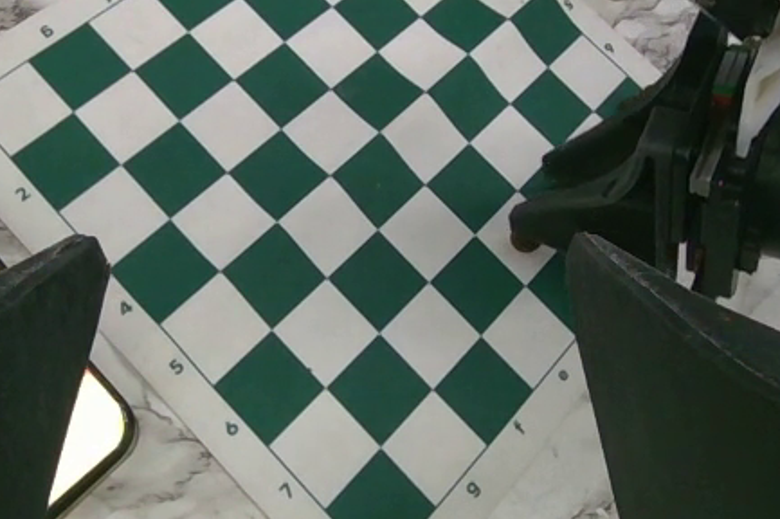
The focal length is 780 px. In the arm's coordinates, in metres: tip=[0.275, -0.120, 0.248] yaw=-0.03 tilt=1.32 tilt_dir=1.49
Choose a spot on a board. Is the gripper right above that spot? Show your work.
Board: pixel (276, 112)
Where the gripper would land: (250, 410)
Offset right in the picture ~ 0.005 m
Offset up in the picture ~ 0.150 m
Picture right, in the arm's axes = (cos(yaw), sin(yaw)) = (cos(-0.03), sin(-0.03)) = (1.000, -0.030)
Picture up, in the arm's axes = (-sin(yaw), cos(yaw)) = (0.030, 1.000)
Move = offset right * picture right + offset up * picture up = 0.005 * (1.000, -0.030) + 0.150 * (0.030, 1.000) = (0.009, 0.150) m
Goal = tip + move = (0.275, -0.120) + (0.009, 0.150) = (0.284, 0.030) m
Distance to move = sqrt(0.009**2 + 0.150**2) = 0.150 m
Lined up (within 0.02 m)? 0.150 >= 0.02, so no
